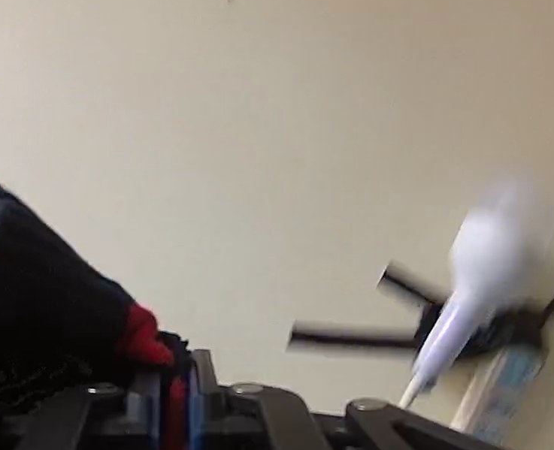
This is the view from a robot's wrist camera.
1. Is pixel x=239, y=75 nearer to the point the photo was taken from than pixel x=322, y=438? Write 1 for yes and 0 for no.
0
2. How far does pixel x=370, y=286 lie from the point of view of this shot (centimetres)? Number only.
46.2
3. Give me the depth of pixel x=88, y=238. Give it in centimetres. Number only.
47.9
4. From the camera's point of view, which is nearer: pixel x=357, y=15 or pixel x=262, y=408?
pixel x=262, y=408
5. What's the range from the camera to pixel x=161, y=195 (centimetres)? Number only.
48.3
6. Not the pixel distance, the real one: how far is pixel x=357, y=15 from pixel x=322, y=438 (centimetres)? Number only.
48.9
